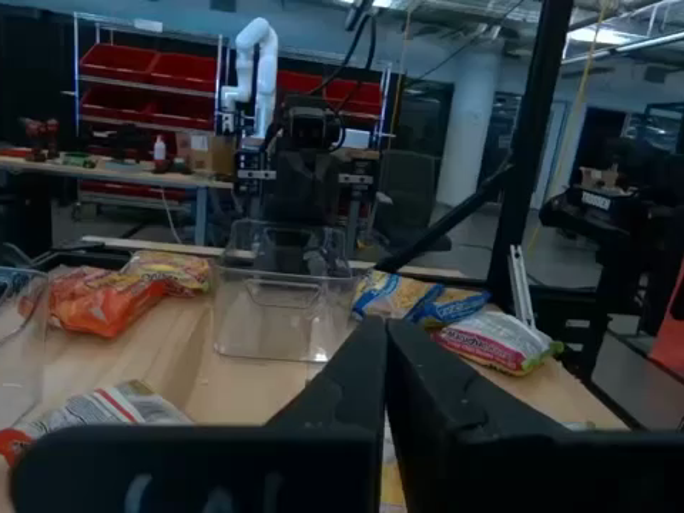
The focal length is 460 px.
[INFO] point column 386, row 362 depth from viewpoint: 0.08 meters.
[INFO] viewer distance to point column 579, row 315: 0.83 meters.
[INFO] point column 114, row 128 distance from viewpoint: 3.37 meters.
